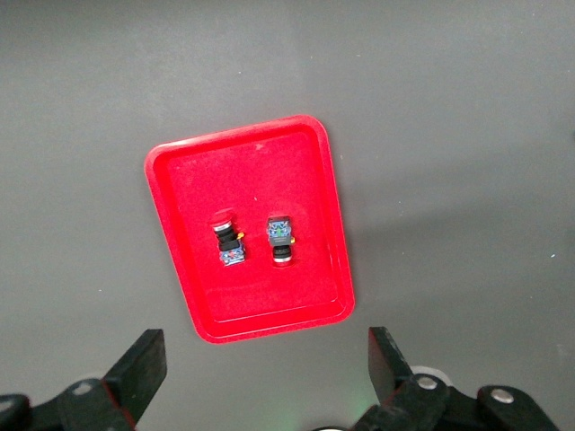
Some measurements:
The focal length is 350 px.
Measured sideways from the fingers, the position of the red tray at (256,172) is 4.1 centimetres to the left.
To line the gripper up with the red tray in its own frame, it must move 10.0 centimetres up.
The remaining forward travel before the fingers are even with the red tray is 36.9 centimetres.
